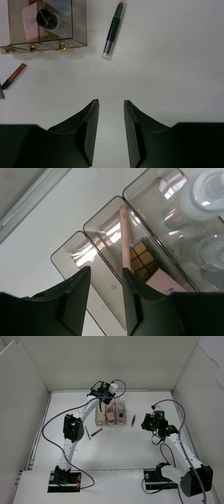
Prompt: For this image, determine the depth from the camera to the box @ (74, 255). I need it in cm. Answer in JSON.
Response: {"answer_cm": 29.0}

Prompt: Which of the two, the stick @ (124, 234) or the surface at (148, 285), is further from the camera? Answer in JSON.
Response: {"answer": "stick @ (124, 234)"}

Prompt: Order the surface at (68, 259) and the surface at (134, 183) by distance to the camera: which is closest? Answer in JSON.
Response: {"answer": "surface at (134, 183)"}

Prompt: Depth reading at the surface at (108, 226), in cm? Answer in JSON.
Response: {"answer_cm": 26.7}

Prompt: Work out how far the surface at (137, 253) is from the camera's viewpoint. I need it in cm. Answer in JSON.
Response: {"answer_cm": 23.9}

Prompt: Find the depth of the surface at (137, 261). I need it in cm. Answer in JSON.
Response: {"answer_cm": 24.0}

